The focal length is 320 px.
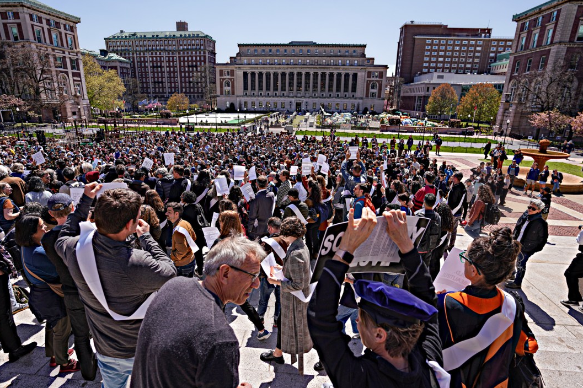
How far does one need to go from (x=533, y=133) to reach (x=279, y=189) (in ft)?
198

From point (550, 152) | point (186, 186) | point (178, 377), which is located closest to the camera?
point (178, 377)

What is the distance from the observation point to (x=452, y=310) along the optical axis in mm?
2347

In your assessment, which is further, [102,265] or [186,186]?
[186,186]

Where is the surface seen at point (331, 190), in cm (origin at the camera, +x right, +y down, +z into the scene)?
(146, -12, 1183)

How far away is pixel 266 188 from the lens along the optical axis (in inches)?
284

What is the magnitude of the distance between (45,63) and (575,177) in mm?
75750

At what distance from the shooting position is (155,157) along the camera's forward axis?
16.9 m

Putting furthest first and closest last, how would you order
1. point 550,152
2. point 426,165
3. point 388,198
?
point 550,152 > point 426,165 > point 388,198

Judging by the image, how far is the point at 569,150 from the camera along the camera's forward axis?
109 ft

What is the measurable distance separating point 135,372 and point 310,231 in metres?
5.80

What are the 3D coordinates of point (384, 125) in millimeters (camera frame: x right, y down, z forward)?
(16028, -11816, 56178)

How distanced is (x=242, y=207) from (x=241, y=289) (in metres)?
6.55

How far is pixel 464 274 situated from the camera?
2.71 meters

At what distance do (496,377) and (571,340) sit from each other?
421cm

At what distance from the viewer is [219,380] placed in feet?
5.22

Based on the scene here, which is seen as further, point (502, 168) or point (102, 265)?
point (502, 168)

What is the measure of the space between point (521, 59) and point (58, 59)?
8922 cm

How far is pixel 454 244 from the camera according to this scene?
9.60 m

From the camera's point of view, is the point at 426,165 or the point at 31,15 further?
the point at 31,15

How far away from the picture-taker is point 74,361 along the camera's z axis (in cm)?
407

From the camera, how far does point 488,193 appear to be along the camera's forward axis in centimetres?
952

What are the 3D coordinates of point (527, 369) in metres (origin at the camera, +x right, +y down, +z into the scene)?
(1.92, 1.43, 2.59)
